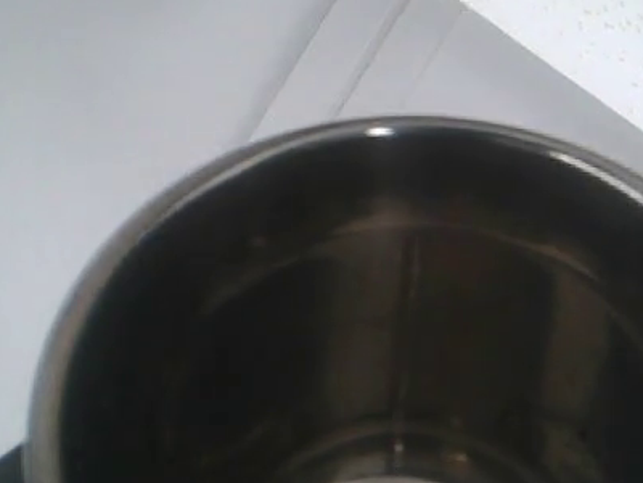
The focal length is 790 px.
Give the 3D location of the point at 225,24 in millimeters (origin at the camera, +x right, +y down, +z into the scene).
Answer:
(-97, -221, 813)

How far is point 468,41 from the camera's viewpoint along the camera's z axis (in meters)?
0.843

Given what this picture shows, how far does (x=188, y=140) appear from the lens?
2.683ft

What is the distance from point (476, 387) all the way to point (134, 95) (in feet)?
2.413

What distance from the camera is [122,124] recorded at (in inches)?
31.75

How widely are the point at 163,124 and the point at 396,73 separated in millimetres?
247

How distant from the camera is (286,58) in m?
0.823

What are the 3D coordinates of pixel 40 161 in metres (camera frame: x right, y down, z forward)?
(-0.269, -0.078, 0.795)

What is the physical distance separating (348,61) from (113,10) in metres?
0.236

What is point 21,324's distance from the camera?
0.806 metres

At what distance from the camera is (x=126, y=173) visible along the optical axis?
0.811 meters

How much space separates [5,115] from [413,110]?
40.1cm

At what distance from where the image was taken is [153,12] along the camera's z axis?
79.9 cm

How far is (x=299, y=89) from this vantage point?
0.825m

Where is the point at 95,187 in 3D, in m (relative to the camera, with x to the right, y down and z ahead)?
(-0.222, -0.054, 0.807)

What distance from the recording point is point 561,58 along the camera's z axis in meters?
0.414
